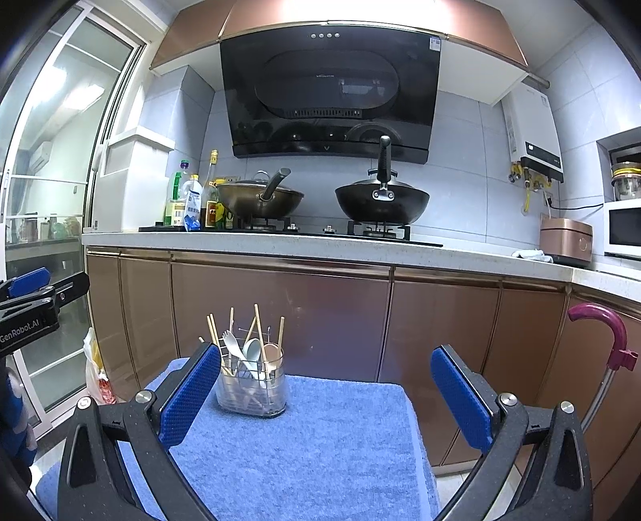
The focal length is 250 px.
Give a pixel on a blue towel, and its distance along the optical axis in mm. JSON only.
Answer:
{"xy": [321, 441], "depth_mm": 358}

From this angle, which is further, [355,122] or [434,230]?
[434,230]

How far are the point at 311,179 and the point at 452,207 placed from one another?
0.659 metres

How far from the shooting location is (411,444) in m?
0.341

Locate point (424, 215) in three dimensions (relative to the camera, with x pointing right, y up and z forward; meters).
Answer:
(0.439, 0.257, 1.028)

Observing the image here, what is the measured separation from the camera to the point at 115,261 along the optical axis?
594mm

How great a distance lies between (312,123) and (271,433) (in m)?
1.042

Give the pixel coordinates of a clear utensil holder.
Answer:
(252,387)

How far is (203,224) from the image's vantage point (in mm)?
869

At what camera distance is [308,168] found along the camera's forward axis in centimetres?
104.8

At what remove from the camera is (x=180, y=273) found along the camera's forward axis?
22.37 inches

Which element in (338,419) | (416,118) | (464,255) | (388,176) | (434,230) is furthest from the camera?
(434,230)

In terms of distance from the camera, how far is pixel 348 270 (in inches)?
20.68

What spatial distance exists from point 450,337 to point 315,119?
91.8 centimetres

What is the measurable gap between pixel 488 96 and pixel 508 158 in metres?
0.352

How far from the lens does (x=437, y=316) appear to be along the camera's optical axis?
523mm

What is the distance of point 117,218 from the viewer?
57.4cm

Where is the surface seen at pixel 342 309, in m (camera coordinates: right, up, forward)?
(0.036, -0.080, 0.540)

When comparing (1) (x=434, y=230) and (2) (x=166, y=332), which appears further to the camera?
(1) (x=434, y=230)
